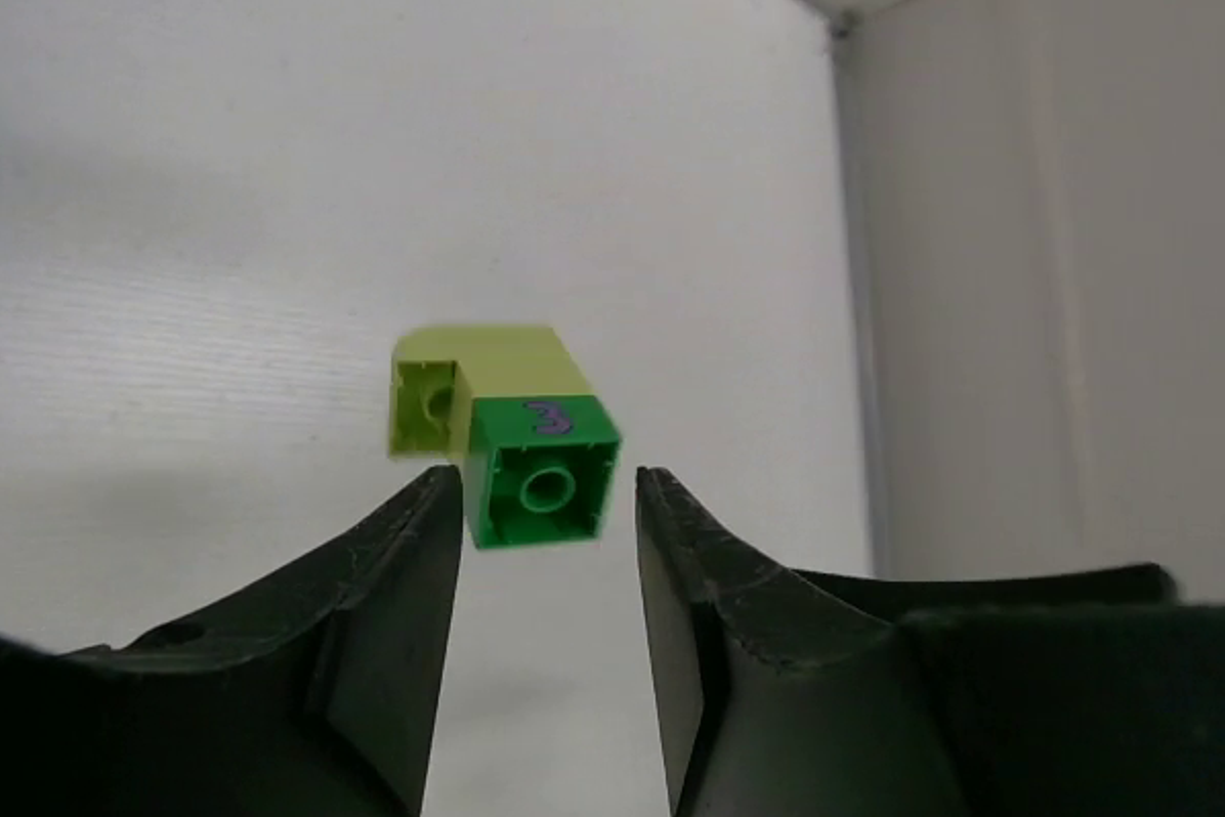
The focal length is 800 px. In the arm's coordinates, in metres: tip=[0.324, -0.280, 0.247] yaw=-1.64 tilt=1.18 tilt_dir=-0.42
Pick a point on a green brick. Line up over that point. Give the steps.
Green brick: pixel (539, 465)
Where the gripper would land: (188, 508)
Error right in the picture ≈ 0.010 m
Error up in the picture ≈ 0.005 m
Picture right, in the arm's axes = (cos(yaw), sin(yaw)) = (cos(-1.64), sin(-1.64)) = (-0.069, -0.998)
Picture up, in the arm's axes = (-sin(yaw), cos(yaw)) = (0.998, -0.069)
Move = error right * picture right + error up * picture up = 0.010 * (-0.069, -0.998) + 0.005 * (0.998, -0.069) = (0.004, -0.010) m
Goal = tip + move = (0.324, -0.280) + (0.004, -0.010) = (0.328, -0.290) m
Distance to move = sqrt(0.004^2 + (-0.010)^2) = 0.011 m
Lined up already (within 0.02 m)? 0.011 < 0.02, so yes
